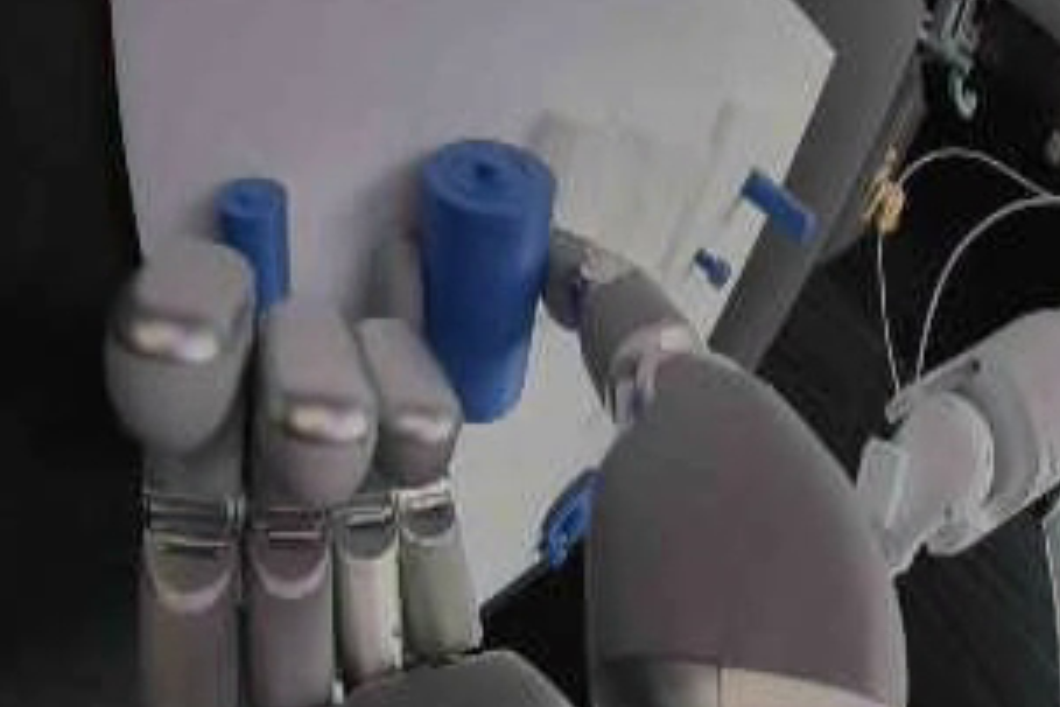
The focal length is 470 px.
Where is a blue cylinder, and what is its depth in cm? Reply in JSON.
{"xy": [484, 211], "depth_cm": 10.2}
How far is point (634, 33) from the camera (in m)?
0.13
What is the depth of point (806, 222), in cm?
20.6
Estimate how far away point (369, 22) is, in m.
0.09
